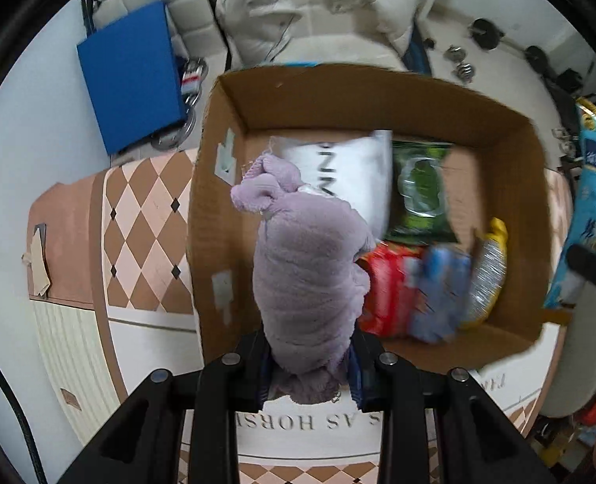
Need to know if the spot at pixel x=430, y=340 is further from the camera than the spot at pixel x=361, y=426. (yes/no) No
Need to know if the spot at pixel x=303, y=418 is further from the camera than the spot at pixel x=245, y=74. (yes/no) Yes
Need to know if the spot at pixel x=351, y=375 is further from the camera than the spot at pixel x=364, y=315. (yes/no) No
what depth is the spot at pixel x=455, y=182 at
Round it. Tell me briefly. Depth: 10 inches.
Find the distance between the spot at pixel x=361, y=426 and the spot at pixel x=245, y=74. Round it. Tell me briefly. That's roughly 17 inches.
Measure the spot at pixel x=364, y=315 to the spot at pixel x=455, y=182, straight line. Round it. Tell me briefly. approx 8 inches
